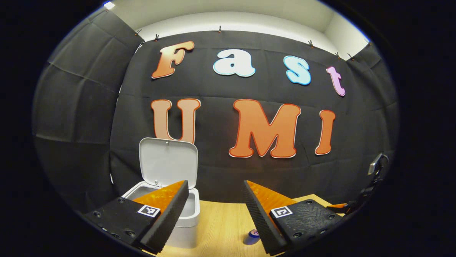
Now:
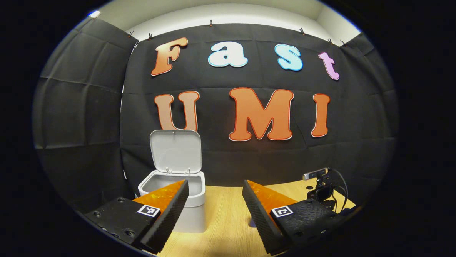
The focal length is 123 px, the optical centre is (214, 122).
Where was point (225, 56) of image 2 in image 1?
[231, 64]
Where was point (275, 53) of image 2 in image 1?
[284, 64]
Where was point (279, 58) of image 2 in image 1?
[288, 70]
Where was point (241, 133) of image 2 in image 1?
[242, 149]
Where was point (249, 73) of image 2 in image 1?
[256, 85]
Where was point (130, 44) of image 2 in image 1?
[135, 43]
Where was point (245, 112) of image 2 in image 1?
[249, 127]
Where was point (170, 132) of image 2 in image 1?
[163, 141]
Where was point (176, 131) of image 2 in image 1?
[170, 142]
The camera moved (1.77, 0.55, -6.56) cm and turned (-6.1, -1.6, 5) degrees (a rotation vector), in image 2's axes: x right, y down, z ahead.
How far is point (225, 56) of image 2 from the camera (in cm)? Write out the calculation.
In image 1: (231, 64)
Lens distortion: too large to triangulate
Estimated depth ~ 68.5 cm
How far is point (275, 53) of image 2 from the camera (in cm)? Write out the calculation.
In image 1: (284, 64)
Lens distortion: too large to triangulate
Estimated depth ~ 61.1 cm
